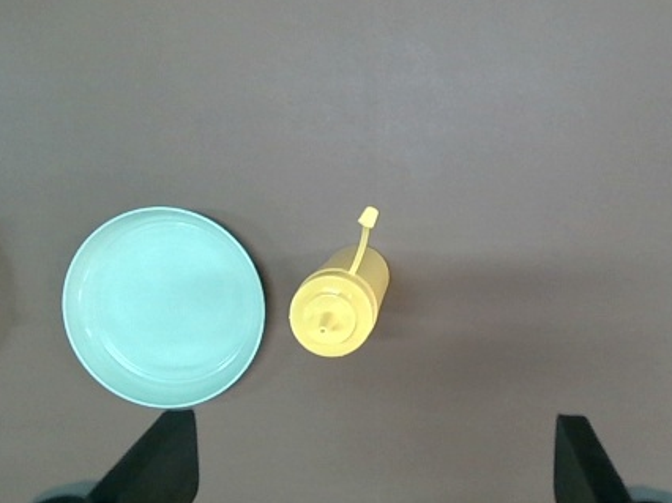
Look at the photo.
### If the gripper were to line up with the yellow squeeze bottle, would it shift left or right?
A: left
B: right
A

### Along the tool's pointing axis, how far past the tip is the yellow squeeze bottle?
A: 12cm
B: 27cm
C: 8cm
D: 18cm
B

